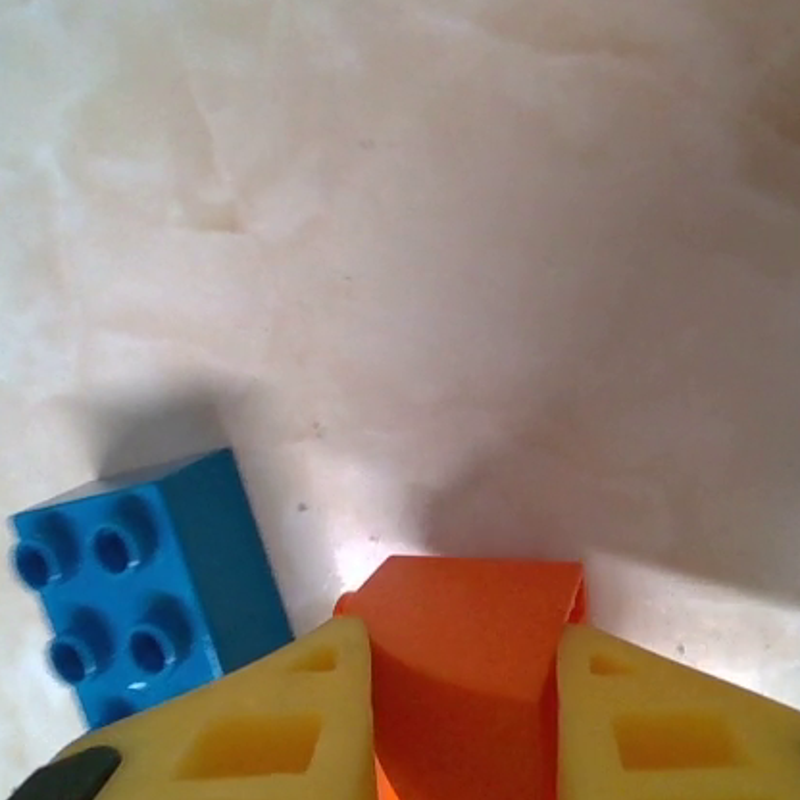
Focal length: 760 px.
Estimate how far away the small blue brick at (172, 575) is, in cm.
11.9
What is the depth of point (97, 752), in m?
0.06
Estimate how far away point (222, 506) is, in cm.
12.1
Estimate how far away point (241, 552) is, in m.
0.12
